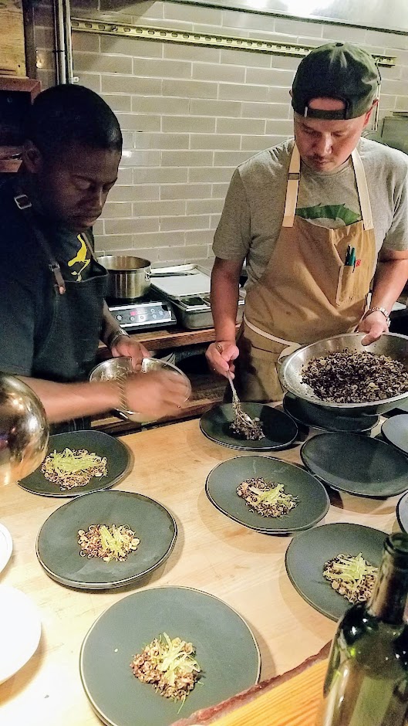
Give me the depth of the gray ceramic plate @ 104,513.
Answer: 1.39 m
What's the range from the camera to the stainless steel bowl @ 126,370?
Answer: 1.75 m
Seen from the camera, which is farther off, the green baseball cap @ 336,81 or point 321,235?
Answer: point 321,235
Estimate how far from the lens point 345,277 is.
Answer: 1.93 m
whats closer to the camera point 310,561 or point 196,468
Answer: point 310,561
Estimate the true distance between the green baseball cap @ 336,81 and the stainless steel bowl @ 126,370.
Answer: 0.77 m
Give the 3D distance separating point 321,235 and the gray ceramic plate @ 104,513.
Answer: 0.90 m
Point 310,561 and point 196,468: distance?
Answer: 0.32 m
